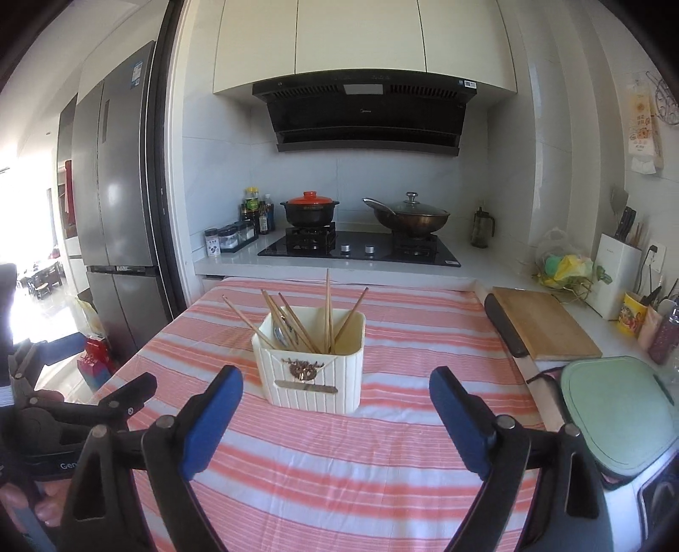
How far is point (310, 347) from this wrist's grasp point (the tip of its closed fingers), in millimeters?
311

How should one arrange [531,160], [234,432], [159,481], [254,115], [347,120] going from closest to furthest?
[159,481] → [234,432] → [531,160] → [347,120] → [254,115]

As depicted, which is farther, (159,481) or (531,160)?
(531,160)

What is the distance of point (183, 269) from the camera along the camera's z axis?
86.9 centimetres

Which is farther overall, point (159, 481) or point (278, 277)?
point (278, 277)

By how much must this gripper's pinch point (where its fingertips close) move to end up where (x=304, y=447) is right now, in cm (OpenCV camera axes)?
(-4.5, 18.6, 20.0)

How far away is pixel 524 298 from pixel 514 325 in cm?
15.1

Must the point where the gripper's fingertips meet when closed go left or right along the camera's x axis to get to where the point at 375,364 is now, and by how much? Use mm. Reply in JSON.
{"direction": "right", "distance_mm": 78}

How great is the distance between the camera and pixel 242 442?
0.329 m

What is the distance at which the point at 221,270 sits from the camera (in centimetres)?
91.0

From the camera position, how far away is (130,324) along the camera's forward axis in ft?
3.648

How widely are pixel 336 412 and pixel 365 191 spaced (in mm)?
1129

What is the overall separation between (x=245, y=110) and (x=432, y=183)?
41.49 inches

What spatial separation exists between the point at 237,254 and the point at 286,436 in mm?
812

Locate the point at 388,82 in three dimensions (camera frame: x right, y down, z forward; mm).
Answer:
(199, -780, 712)

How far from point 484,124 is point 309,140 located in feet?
2.981

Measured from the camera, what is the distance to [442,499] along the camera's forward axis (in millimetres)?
237

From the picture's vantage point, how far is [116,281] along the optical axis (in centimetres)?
100.5

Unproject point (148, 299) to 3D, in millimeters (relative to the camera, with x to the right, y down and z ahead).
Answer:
(-860, 25, 981)

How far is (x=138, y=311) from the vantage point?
3.405ft

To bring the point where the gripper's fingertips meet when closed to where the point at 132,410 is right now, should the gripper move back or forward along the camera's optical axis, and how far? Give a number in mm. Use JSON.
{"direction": "back", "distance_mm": 18}

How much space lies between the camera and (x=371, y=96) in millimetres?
869

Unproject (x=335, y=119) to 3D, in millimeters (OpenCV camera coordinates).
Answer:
(4, -780, 986)

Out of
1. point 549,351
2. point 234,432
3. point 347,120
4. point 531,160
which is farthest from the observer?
point 347,120

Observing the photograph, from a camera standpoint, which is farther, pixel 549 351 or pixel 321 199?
pixel 321 199

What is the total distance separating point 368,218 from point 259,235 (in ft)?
1.862

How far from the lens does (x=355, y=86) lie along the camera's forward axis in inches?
31.29
